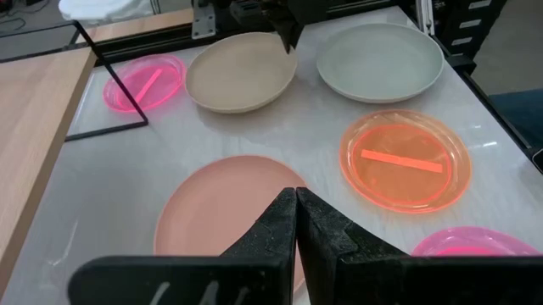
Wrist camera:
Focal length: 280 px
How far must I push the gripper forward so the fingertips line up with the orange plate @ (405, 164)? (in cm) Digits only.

24.0

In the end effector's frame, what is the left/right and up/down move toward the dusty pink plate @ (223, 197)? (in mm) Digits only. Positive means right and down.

-79, 126

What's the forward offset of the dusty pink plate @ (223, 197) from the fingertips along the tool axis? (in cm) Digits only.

23.4

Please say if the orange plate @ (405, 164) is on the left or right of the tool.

right

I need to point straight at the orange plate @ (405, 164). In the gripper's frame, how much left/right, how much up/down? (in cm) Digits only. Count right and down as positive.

16.4, 8.0

